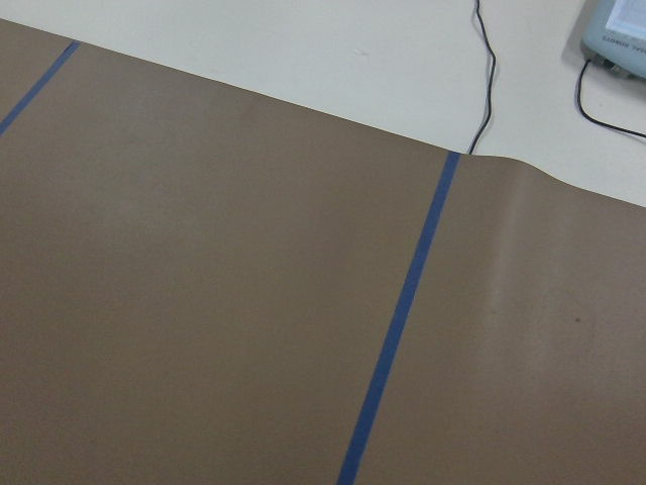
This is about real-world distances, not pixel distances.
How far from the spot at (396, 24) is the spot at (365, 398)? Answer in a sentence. I get 48.6 cm.
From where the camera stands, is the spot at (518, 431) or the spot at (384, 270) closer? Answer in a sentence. The spot at (518, 431) is closer.
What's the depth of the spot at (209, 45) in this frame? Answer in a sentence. The camera is 59.5 cm from the spot at (209, 45).
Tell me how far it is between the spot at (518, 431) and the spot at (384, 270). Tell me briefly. Approximately 13.8 cm.
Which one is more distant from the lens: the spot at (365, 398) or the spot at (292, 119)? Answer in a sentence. The spot at (292, 119) sits farther back.
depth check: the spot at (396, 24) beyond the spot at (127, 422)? Yes.
